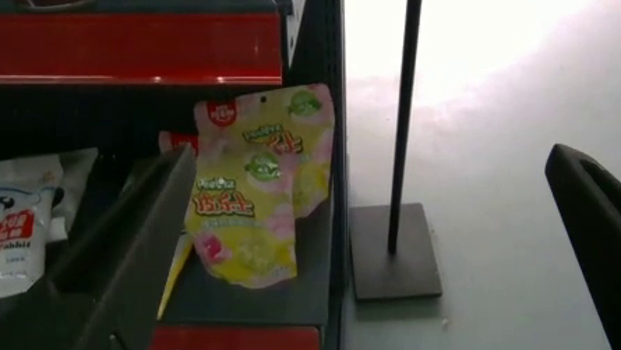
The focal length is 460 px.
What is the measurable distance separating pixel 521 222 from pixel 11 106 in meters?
1.23

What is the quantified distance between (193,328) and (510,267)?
93.0 centimetres

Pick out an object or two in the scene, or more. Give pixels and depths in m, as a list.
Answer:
- yellow-green bag (254, 183): 0.511 m

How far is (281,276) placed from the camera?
1.981ft

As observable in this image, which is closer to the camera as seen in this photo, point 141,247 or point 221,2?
point 141,247

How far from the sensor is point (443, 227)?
4.292 ft

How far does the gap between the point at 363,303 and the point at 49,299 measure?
114.4 cm

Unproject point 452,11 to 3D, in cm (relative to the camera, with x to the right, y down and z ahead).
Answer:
(62.7, -71.6, 199.2)

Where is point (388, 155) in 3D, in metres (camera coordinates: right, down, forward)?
(0.254, -0.062, 1.476)

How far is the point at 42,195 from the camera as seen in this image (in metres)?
0.68

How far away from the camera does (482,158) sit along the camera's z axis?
4.792 feet

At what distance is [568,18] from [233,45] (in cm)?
211.2

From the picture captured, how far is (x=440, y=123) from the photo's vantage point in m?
1.57

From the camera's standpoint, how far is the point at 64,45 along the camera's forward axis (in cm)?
28.1

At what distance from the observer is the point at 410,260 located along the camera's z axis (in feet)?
3.91

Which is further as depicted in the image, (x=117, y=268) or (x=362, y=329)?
(x=362, y=329)

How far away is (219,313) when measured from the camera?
0.59 metres

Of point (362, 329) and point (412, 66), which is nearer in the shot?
point (412, 66)
